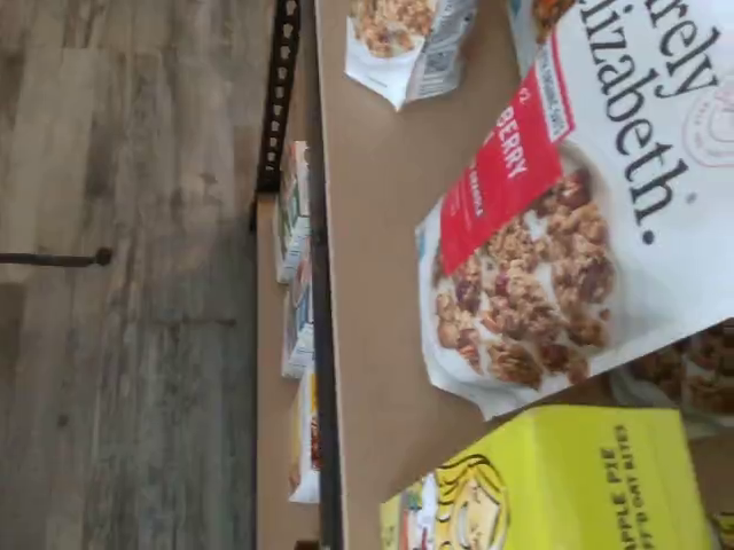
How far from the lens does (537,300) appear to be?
0.28m

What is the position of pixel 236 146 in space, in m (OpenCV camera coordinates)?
(-0.263, -0.265, 1.300)

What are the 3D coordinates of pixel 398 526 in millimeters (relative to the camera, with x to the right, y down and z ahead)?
(9, 99, 289)

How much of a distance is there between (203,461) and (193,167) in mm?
534

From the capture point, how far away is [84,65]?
131.5 centimetres

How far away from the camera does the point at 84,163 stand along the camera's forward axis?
121.5cm

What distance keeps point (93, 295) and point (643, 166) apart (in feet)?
3.35

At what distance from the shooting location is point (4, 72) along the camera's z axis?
127.1 cm

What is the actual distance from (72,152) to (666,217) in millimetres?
1194

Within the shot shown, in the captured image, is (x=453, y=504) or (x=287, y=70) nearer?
(x=453, y=504)

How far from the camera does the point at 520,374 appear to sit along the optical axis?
310 millimetres

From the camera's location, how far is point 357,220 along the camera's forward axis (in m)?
0.39

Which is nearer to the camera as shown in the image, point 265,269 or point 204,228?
point 265,269

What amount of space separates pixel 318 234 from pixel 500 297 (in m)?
0.16

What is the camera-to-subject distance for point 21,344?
1.04m

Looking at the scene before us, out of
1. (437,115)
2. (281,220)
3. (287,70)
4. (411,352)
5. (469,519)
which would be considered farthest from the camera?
(281,220)

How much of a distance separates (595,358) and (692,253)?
65 mm

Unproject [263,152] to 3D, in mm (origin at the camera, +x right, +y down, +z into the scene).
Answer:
(-175, -208, 1068)

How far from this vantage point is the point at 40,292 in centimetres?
108.8

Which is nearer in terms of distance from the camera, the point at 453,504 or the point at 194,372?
the point at 453,504

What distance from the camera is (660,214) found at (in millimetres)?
229

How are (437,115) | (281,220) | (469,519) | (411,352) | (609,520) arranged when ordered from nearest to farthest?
1. (609,520)
2. (469,519)
3. (411,352)
4. (437,115)
5. (281,220)

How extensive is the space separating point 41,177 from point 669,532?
122.0 centimetres
